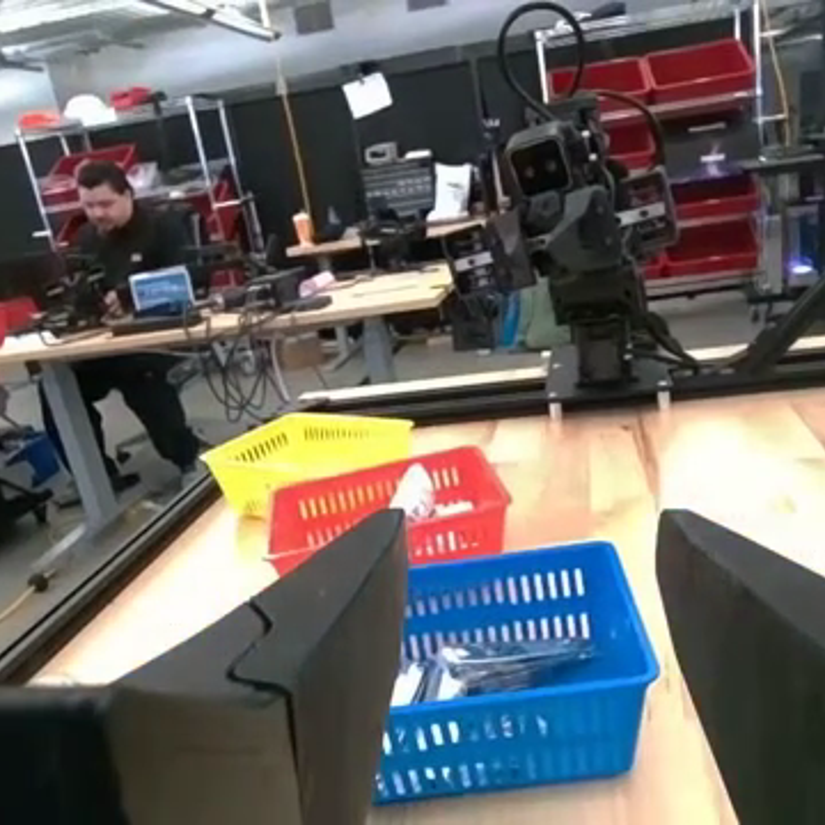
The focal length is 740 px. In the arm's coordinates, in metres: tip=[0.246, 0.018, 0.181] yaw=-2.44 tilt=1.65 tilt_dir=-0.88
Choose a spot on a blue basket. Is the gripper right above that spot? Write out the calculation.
Blue basket: at (519, 665)
Spot straight below the gripper: below the picture
Error right in the picture ≈ -0.008 m
Error up in the picture ≈ 0.219 m
Picture right, in the arm's axes = (cos(yaw), sin(yaw)) = (cos(-2.44), sin(-2.44)) = (-0.764, -0.645)
Picture up, in the arm's axes = (-sin(yaw), cos(yaw)) = (0.645, -0.764)
Move = error right · picture right + error up · picture up = -0.008 · (-0.764, -0.645) + 0.219 · (0.645, -0.764) = (0.147, -0.162) m
Target = tip + move = (0.246, 0.018) + (0.147, -0.162) = (0.393, -0.144) m
Distance to move = √(0.147² + (-0.162)²) = 0.219 m
Lined up (within 0.02 m)? 0.219 ≥ 0.02, so no
